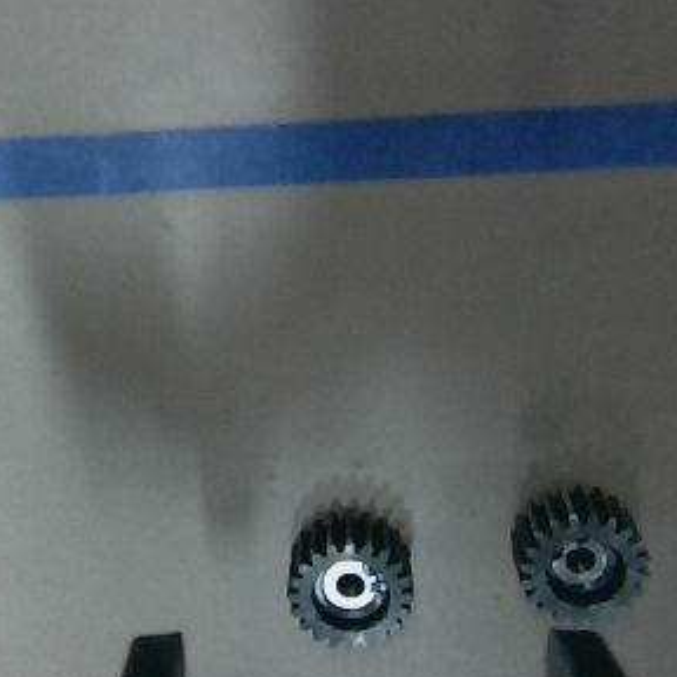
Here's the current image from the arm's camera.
Q1. How wide is the gear at <579, 548> from the gripper's point of view? I need it in cm.
A1. 2.2

Q2. Quick one: depth of the gear at <579, 548>? I need it in cm.
A2. 20.0

